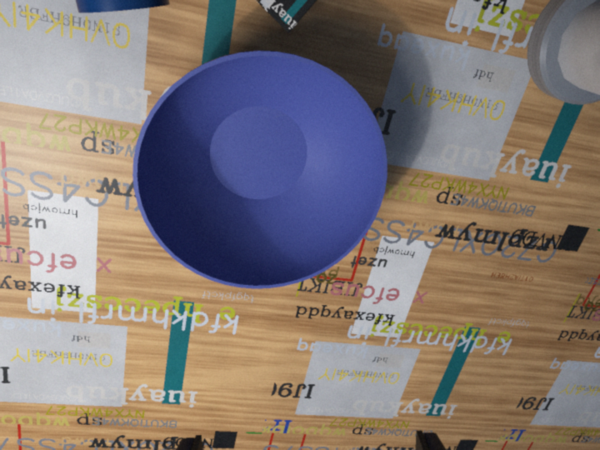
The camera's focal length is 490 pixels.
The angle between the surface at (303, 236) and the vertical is 40°.
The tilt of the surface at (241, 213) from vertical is 54°.
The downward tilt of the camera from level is 62°.
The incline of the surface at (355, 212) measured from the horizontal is 66°.
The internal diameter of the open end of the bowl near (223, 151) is 16.5 centimetres.
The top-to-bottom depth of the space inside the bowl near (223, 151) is 6.0 centimetres.
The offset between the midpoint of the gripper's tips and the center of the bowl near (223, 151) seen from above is 0.7 centimetres.
